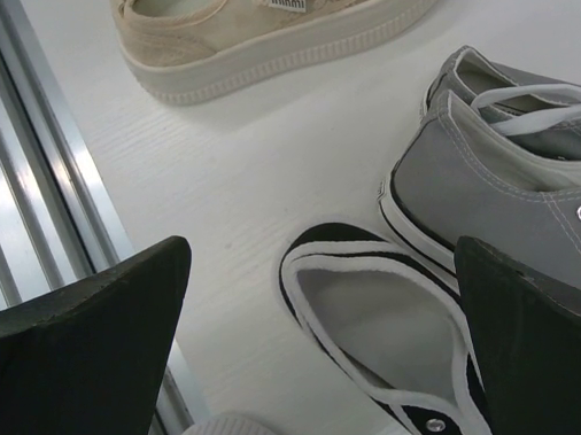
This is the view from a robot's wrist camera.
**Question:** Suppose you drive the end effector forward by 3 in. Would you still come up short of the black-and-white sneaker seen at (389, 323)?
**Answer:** No

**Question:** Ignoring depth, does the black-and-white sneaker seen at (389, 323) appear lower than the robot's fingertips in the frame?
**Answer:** Yes.

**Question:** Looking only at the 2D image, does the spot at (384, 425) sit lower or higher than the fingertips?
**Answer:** The spot at (384, 425) is lower in the 2D image.

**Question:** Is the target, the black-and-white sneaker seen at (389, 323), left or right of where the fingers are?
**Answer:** Right, as far as I can tell.

